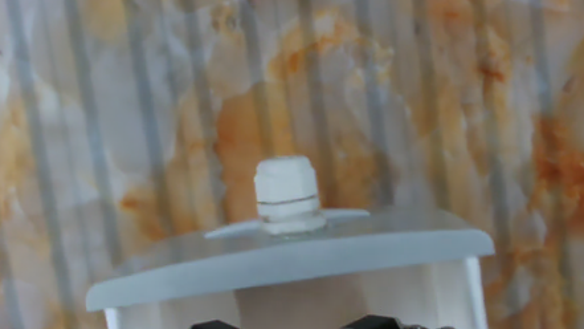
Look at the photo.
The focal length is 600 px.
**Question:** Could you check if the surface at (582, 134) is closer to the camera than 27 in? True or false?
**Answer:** true

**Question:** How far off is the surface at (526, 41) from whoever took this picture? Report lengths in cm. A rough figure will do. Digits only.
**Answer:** 42

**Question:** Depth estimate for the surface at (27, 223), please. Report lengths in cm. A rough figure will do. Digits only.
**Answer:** 43

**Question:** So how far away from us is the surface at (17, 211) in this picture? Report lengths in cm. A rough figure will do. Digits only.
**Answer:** 43

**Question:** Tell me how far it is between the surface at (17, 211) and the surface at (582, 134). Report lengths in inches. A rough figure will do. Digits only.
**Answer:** 16

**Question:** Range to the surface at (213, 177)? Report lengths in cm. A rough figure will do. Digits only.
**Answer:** 43

